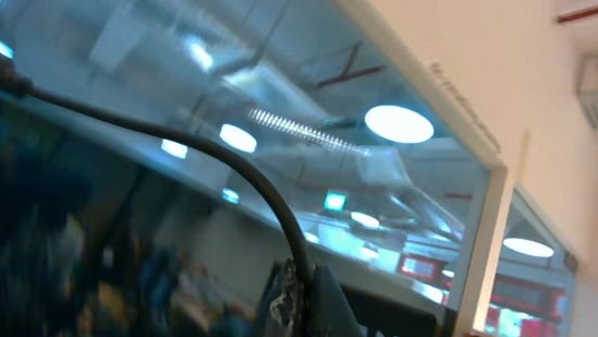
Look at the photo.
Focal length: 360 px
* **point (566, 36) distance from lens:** 56.9 inches
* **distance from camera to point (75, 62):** 23.3 inches
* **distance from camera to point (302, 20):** 29.8 inches
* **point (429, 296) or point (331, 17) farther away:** point (429, 296)
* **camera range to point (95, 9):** 23.6 inches
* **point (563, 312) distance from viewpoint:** 68.9 inches
